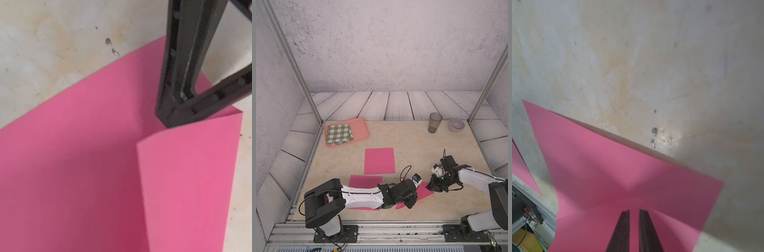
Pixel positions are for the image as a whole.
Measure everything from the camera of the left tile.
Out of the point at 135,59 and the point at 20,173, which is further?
the point at 135,59

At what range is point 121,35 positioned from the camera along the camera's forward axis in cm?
18.8

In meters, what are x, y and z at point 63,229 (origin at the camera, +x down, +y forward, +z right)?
(0.044, 0.148, -0.027)

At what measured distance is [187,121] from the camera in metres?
0.149

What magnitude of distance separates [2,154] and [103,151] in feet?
0.151

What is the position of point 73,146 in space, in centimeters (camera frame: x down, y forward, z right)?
(1.0, 16.2, -2.4)

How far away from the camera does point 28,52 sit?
0.177 metres

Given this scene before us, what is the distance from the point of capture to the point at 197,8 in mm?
124

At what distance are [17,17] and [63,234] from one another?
0.357 feet

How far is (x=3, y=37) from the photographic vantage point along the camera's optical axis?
178 mm

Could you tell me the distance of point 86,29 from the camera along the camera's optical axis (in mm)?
186

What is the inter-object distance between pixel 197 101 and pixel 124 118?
0.148 ft

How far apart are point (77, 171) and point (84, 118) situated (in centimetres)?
2.6

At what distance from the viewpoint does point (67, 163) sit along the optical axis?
159mm

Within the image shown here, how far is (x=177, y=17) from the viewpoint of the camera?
0.428 ft

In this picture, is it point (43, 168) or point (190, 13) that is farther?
point (43, 168)

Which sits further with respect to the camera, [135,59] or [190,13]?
[135,59]
